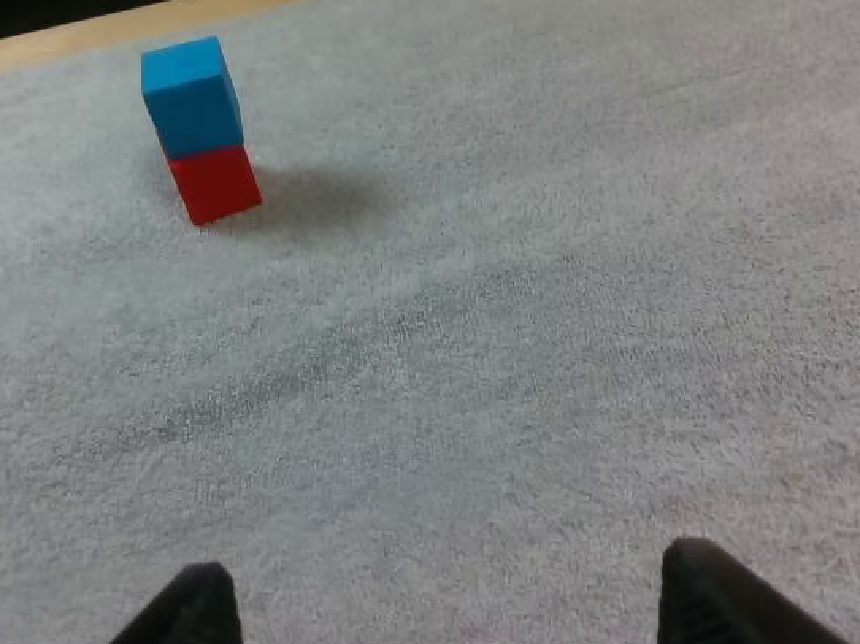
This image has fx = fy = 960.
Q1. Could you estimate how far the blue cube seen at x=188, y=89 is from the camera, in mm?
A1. 459mm

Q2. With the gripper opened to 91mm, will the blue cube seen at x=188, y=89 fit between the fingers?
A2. yep

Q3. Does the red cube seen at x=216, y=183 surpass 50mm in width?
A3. nope

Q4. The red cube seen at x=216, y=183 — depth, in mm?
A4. 497mm

